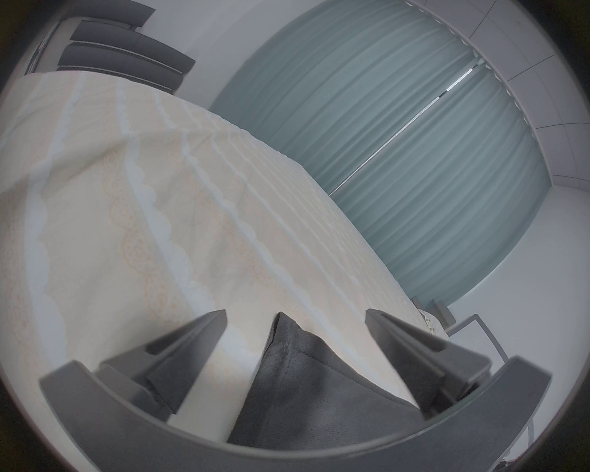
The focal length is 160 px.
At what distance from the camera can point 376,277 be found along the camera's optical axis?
0.470m

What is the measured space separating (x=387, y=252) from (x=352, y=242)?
0.934 m

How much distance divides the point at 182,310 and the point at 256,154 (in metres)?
0.406

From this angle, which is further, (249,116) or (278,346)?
(249,116)

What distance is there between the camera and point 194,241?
0.332ft

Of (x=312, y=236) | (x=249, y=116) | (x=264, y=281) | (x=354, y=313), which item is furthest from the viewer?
(x=249, y=116)

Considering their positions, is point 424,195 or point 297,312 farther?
point 424,195

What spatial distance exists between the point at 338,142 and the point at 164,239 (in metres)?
1.397

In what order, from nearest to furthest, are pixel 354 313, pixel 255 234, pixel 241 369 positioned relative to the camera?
1. pixel 241 369
2. pixel 255 234
3. pixel 354 313

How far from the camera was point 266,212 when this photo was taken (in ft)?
0.696

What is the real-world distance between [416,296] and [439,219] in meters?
0.754

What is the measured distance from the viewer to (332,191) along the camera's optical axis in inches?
49.77

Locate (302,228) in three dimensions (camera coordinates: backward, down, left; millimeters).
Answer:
(-265, -12, -14)

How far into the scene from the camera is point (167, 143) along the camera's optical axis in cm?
13.5

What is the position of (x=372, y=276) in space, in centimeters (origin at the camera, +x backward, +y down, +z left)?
(-43.2, 11.8, -23.2)

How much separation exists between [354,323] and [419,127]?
155.0 cm

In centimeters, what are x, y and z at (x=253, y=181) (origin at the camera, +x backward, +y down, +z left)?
(-24.7, -8.9, 6.7)

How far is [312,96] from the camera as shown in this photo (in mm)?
1121

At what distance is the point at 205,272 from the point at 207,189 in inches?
3.77

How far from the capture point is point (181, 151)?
0.496 feet

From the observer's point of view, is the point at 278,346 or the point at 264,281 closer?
the point at 278,346

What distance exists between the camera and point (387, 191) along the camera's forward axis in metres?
1.124

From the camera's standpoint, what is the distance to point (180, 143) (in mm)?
156
